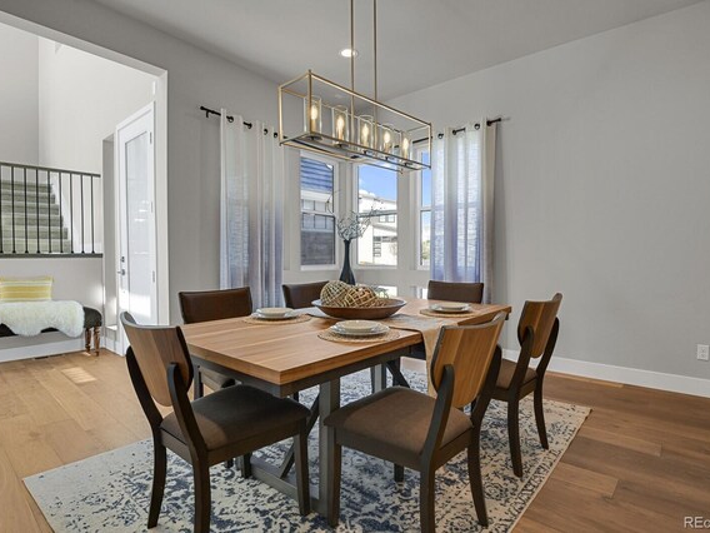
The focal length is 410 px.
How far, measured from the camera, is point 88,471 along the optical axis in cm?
206

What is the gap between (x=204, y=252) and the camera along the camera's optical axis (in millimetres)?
3850

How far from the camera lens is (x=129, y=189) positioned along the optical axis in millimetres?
4352

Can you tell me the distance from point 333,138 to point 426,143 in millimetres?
2630

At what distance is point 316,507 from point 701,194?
11.0 ft

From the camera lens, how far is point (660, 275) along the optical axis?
3140 mm

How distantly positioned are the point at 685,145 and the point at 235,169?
372cm

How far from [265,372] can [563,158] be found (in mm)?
3387

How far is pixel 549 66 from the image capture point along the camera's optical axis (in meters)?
3.67

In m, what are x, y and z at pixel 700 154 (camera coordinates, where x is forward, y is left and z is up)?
(2.97, -2.54, 0.82)

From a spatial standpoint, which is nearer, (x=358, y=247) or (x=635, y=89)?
(x=635, y=89)

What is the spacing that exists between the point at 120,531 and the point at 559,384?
3102 millimetres

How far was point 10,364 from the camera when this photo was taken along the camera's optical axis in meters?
4.16

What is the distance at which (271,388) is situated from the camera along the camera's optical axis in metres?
1.30

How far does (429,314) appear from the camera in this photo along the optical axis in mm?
2293

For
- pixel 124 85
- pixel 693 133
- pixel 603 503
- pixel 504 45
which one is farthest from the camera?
pixel 124 85

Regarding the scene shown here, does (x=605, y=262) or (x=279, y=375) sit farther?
(x=605, y=262)

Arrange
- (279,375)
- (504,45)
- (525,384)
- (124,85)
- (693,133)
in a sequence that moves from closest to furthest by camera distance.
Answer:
(279,375), (525,384), (693,133), (504,45), (124,85)

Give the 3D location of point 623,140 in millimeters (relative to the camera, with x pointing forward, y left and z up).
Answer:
(3296, -2175, 1019)

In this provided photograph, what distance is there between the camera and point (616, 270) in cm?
334

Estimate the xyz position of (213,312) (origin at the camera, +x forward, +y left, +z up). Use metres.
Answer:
(2.56, 0.87, -0.28)

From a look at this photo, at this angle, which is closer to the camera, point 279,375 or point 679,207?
point 279,375

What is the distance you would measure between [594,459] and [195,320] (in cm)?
231
